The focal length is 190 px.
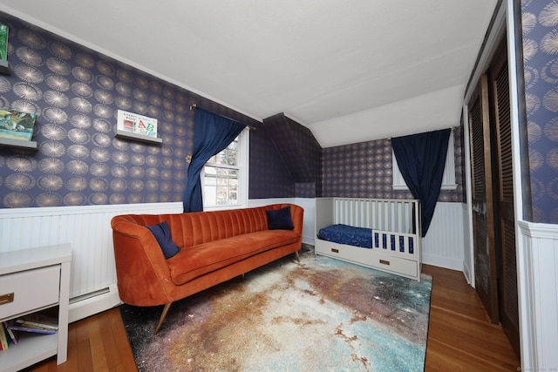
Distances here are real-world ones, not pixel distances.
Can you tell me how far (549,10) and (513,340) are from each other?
195 centimetres

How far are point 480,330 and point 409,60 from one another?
95.1 inches

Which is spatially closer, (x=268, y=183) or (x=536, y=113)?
(x=536, y=113)

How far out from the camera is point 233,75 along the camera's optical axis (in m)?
2.18

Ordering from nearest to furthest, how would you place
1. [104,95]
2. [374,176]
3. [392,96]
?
[104,95], [392,96], [374,176]

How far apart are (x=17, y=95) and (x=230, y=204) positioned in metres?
2.23

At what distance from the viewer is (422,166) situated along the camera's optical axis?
295 cm

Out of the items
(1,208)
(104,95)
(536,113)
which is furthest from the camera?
(104,95)

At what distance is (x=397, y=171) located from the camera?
3266mm

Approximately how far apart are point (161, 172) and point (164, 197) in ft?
0.95

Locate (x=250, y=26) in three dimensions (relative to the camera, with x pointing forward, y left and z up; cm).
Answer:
(152, 23, 128)

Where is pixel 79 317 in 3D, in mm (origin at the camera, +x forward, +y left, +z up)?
(1586, 1664, -1099)

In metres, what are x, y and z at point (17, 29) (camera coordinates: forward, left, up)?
(1.48, 2.03, 1.22)

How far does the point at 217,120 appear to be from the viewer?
107 inches

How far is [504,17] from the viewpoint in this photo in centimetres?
123

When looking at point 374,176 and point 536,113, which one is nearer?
point 536,113

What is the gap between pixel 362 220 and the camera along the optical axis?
3477 millimetres

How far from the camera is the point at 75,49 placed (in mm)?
1714

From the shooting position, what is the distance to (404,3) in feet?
4.33

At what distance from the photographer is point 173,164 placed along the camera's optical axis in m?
2.32

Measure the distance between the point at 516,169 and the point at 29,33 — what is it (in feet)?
11.5

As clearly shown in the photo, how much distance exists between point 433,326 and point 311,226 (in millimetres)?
2453

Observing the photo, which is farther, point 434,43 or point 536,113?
point 434,43
